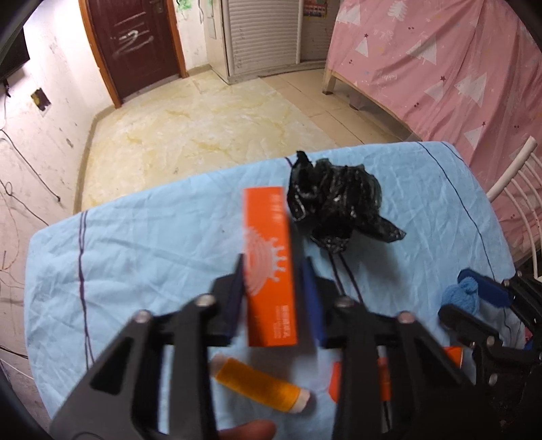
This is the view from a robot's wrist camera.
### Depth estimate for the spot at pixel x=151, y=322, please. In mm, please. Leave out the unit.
62

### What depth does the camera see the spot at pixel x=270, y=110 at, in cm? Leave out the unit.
143.4

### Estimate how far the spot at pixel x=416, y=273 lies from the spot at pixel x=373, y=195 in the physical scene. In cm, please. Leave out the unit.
7.7

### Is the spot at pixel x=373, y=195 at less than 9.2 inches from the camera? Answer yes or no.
yes

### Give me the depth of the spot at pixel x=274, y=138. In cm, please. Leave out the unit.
128.3

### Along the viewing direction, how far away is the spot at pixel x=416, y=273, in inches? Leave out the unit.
4.9

